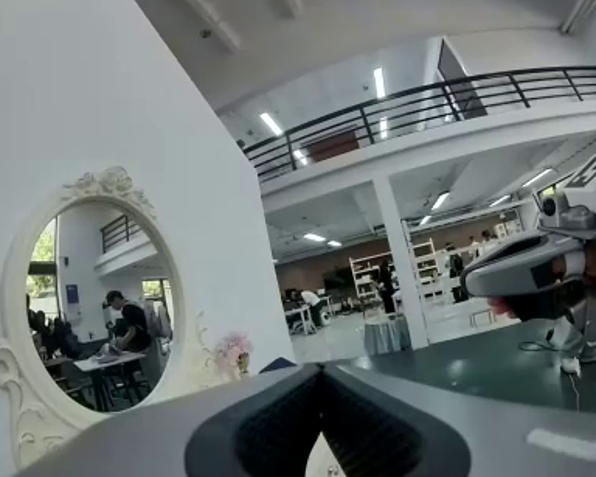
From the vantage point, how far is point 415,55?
3500mm

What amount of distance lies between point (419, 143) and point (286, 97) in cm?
285.5

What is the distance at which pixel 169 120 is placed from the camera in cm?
86.3

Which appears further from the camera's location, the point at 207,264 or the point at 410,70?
the point at 410,70

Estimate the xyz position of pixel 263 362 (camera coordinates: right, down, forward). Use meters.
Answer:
(-0.176, 0.594, 1.037)

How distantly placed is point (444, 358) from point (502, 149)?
286.7 cm

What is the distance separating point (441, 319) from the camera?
10.029 feet

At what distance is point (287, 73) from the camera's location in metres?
3.705

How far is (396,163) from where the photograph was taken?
2873mm

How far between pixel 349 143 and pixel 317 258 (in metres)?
3.566

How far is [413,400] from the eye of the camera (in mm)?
63

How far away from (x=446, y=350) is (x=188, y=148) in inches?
114.47

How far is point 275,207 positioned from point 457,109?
306.0 centimetres

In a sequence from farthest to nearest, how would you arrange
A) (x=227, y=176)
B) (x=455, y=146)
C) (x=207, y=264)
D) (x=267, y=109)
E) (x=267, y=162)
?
1. (x=267, y=109)
2. (x=267, y=162)
3. (x=455, y=146)
4. (x=227, y=176)
5. (x=207, y=264)

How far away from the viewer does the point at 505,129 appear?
2.379 meters

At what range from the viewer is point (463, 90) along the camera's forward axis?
8.900ft

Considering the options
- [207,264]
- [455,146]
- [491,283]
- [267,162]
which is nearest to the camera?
[491,283]

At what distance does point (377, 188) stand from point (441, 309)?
6.956 ft

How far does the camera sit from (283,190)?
340.9cm

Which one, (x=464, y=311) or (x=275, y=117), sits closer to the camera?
(x=464, y=311)

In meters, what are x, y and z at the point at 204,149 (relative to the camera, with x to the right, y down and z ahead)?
(-0.450, -0.425, 1.066)

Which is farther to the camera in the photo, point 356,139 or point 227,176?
point 356,139

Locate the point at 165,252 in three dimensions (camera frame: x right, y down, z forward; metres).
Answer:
(-0.436, 0.041, 0.722)
